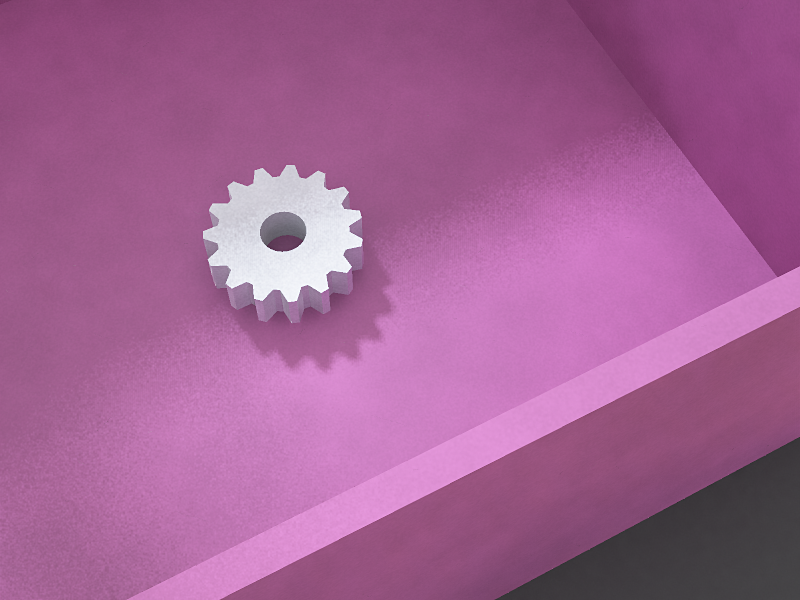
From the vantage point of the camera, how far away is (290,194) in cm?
35.6

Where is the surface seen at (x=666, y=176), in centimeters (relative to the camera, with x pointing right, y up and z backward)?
(8.4, 3.9, -37.6)

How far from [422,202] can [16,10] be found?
15.7 cm

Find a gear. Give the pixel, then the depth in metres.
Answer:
(287,270), 0.344 metres

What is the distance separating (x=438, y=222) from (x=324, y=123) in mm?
52

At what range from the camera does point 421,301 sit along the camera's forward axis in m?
0.355

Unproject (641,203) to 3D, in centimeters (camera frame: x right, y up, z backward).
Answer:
(7.5, 3.0, -37.1)

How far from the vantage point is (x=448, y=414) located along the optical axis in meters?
0.338

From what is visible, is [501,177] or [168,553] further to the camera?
[501,177]

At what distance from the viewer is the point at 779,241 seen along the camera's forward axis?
0.350 m

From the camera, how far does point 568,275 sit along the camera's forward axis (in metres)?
0.359

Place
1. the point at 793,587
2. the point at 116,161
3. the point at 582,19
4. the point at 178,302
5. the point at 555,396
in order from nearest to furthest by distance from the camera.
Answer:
the point at 555,396 < the point at 793,587 < the point at 178,302 < the point at 116,161 < the point at 582,19

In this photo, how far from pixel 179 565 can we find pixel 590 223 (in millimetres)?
158

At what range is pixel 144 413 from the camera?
1.108 ft

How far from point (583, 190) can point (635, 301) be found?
0.041 m

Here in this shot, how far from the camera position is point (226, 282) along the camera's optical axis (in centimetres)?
34.2

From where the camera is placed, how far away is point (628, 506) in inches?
11.85

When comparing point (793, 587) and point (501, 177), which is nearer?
point (793, 587)
